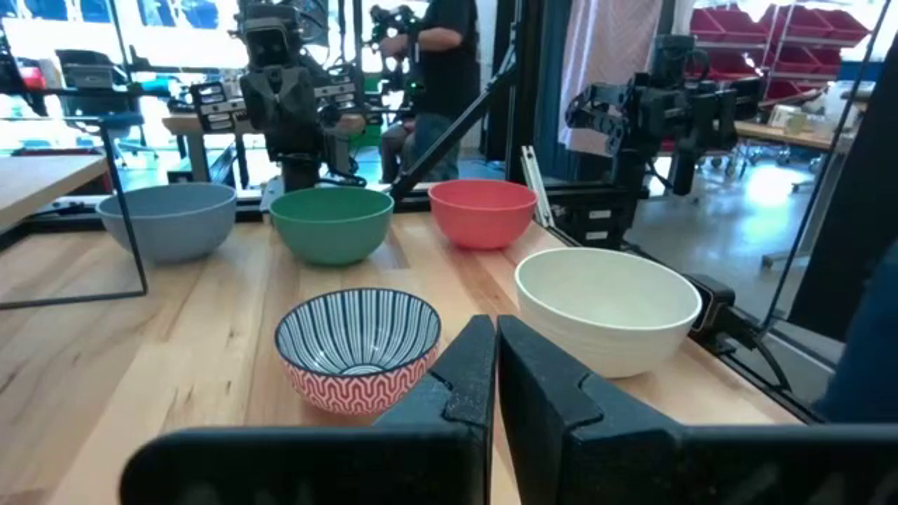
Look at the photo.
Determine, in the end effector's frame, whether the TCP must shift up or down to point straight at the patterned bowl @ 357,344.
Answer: Move down.
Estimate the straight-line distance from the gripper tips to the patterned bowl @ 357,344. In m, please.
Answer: Around 0.298 m to the patterned bowl @ 357,344.
